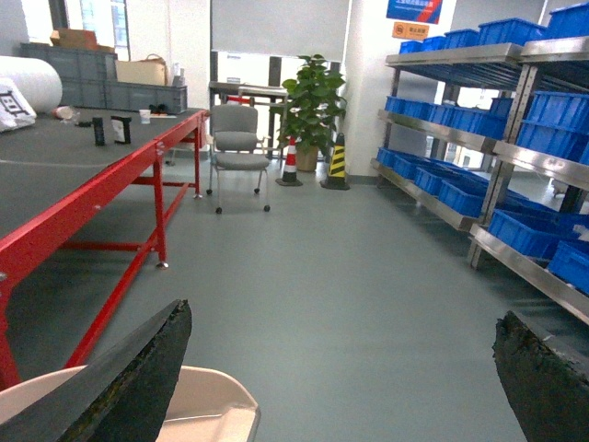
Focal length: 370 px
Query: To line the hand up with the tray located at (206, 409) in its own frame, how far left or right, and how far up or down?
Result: left: 7.5 centimeters, then down: 16.8 centimeters
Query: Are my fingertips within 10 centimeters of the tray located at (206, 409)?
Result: nope
